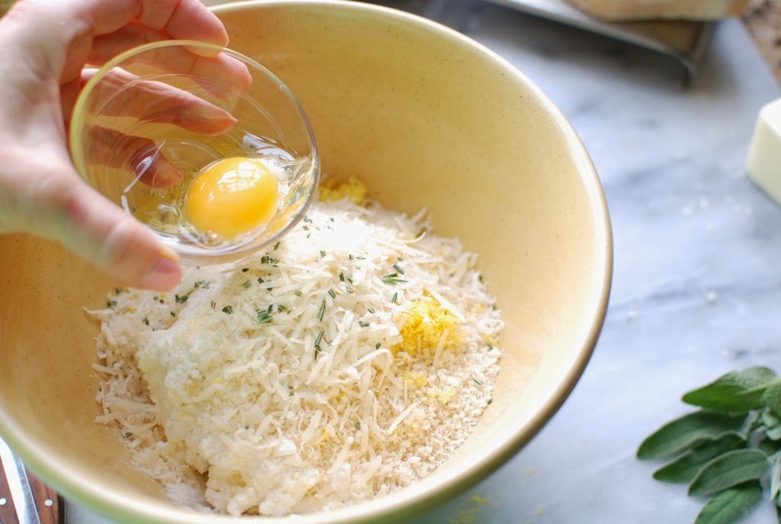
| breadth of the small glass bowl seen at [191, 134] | 96 mm |
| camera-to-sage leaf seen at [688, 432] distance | 451 mm |
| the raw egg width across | 35 mm |
